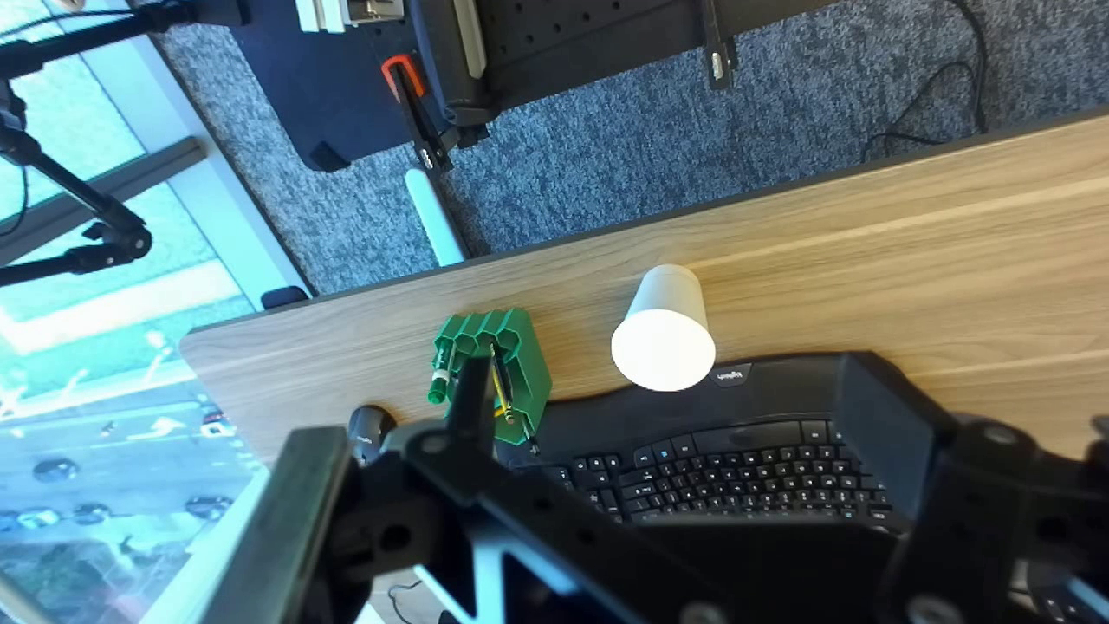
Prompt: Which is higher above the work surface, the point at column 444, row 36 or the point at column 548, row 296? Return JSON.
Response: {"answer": "point at column 444, row 36"}

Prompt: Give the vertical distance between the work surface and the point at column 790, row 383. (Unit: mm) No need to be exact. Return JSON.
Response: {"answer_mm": 23}

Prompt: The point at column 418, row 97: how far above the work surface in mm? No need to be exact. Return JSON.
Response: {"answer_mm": 19}

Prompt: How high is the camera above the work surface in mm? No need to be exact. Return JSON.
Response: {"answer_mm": 545}

